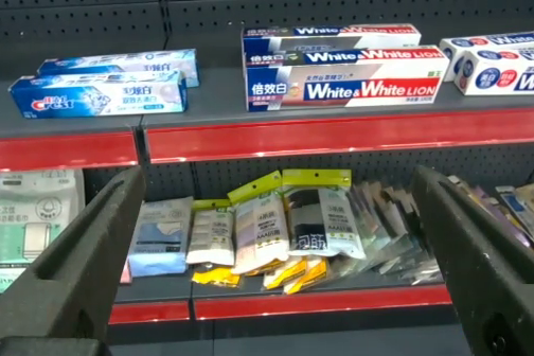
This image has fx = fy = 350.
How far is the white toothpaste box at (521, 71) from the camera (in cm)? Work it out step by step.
Real size ≈ 5.2 cm
Endpoints: (521, 51), (521, 94)
Size in pixels = 94 − 51 = 43 px
Distance = focal length × real size / size in pixels = 350 × 5.2 / 43 = 42.3 cm
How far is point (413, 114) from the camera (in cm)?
40.8
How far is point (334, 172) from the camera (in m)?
0.784
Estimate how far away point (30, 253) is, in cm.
71.1
